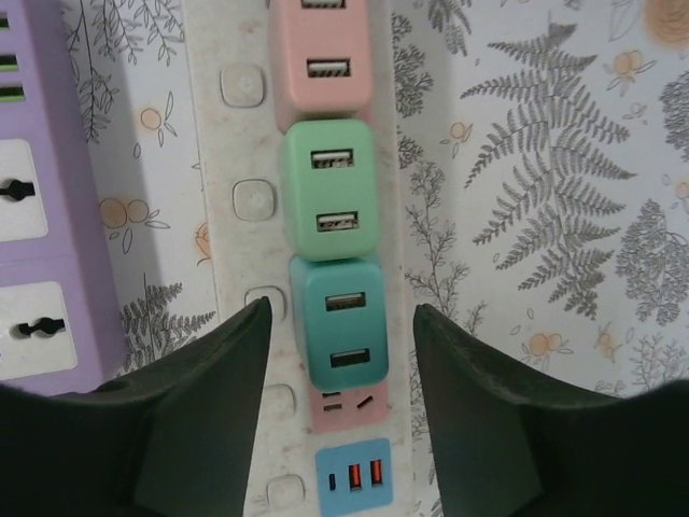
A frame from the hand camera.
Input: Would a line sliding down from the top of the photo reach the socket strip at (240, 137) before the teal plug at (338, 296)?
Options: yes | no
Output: yes
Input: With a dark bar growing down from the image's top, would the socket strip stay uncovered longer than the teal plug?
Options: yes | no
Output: no
